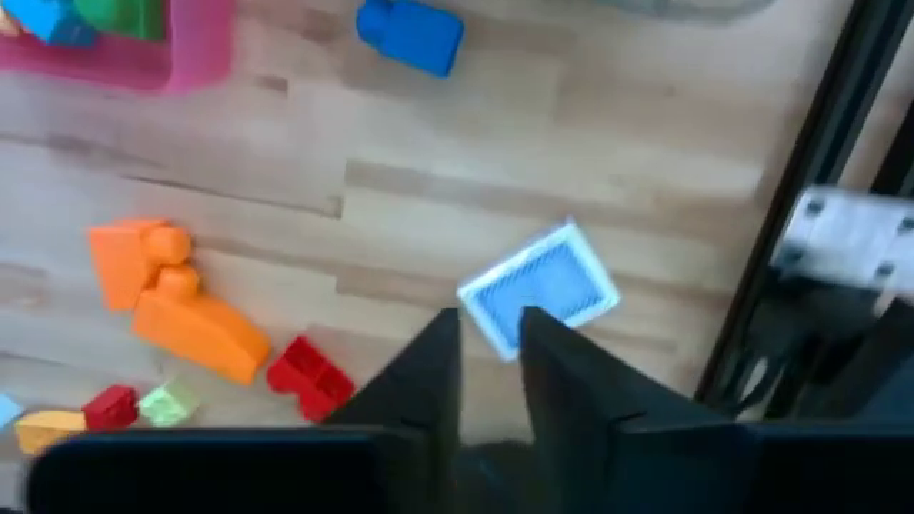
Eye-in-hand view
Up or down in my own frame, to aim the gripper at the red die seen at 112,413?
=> down
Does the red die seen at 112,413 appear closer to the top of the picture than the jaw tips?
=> no
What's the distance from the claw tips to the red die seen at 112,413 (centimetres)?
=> 40.8
